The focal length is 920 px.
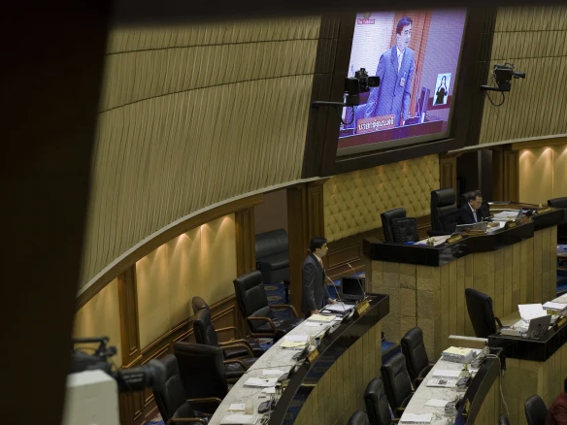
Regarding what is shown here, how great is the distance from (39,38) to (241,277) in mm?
7810

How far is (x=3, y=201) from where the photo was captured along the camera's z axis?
76 cm

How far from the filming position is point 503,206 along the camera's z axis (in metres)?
11.7

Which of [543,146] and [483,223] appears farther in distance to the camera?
[543,146]

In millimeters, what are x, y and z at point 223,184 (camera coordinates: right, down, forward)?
(-572, -266, 8825)

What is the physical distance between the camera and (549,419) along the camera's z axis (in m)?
6.65

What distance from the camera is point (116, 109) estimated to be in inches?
240

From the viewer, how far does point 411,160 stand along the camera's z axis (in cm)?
1282

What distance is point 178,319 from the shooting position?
28.5 ft

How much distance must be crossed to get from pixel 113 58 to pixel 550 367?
14.2ft

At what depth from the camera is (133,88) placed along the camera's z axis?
250 inches

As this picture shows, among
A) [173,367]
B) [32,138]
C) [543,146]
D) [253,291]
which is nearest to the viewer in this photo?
[32,138]

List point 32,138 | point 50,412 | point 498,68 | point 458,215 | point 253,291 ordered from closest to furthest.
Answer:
point 32,138
point 50,412
point 253,291
point 458,215
point 498,68

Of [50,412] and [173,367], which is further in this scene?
[173,367]

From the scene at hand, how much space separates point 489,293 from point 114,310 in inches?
171

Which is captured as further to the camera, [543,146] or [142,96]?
[543,146]

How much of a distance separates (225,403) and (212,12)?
5.46 m

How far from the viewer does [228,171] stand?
29.0ft

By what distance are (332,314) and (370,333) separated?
0.39m

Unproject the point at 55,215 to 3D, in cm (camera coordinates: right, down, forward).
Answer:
(-19, 0, 79)

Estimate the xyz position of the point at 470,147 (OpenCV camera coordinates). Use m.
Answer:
(2.70, -0.95, 13.23)

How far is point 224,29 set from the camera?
7.90m

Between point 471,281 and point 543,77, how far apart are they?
536cm
